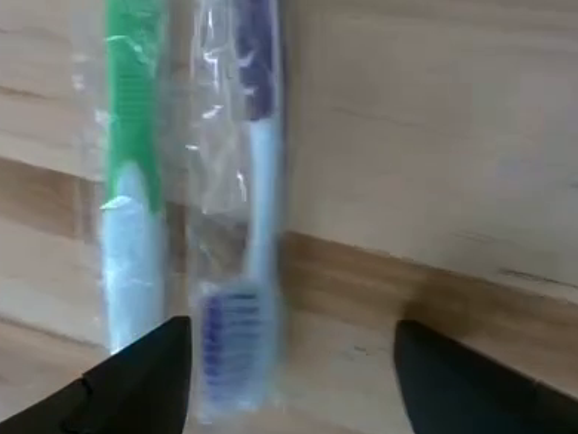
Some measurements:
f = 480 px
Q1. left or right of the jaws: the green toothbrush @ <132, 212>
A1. left

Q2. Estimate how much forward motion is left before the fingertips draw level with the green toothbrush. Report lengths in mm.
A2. 13 millimeters

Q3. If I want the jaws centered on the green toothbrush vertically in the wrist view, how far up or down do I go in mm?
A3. up: 27 millimeters

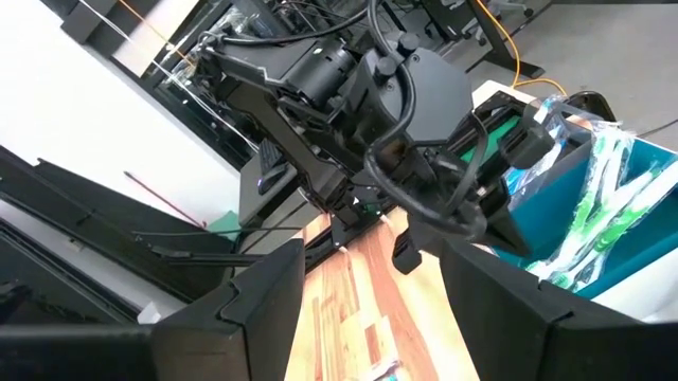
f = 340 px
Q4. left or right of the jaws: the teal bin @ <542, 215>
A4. right

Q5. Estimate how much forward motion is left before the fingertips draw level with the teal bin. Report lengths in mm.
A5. 268 millimeters

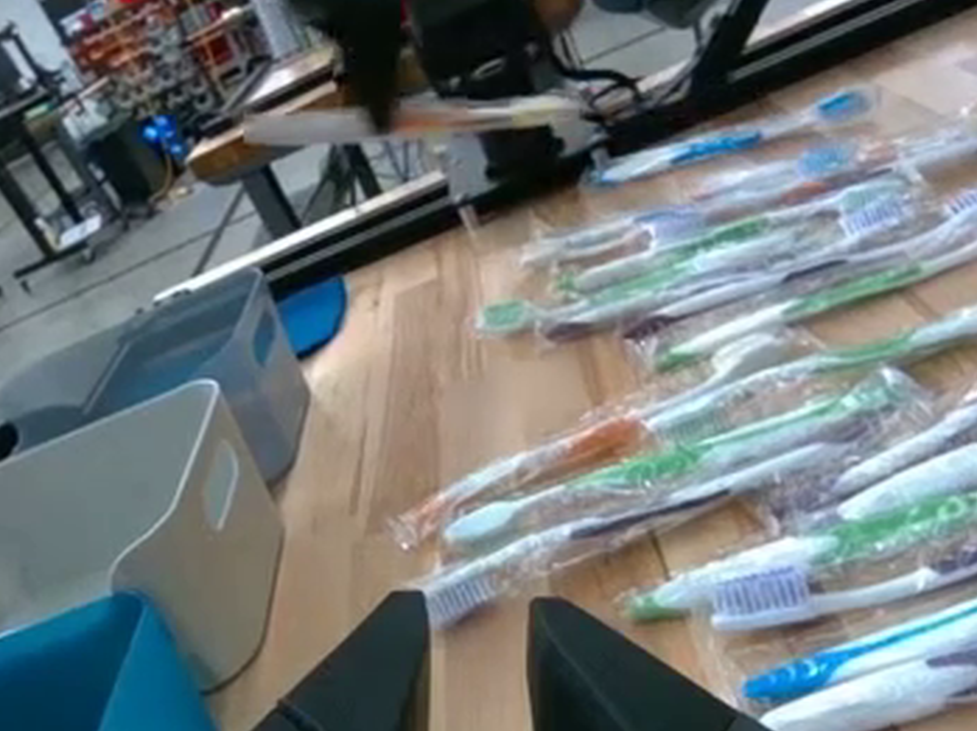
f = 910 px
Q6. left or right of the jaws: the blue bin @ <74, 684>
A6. left

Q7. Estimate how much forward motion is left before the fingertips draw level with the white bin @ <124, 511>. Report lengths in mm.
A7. 359 millimeters

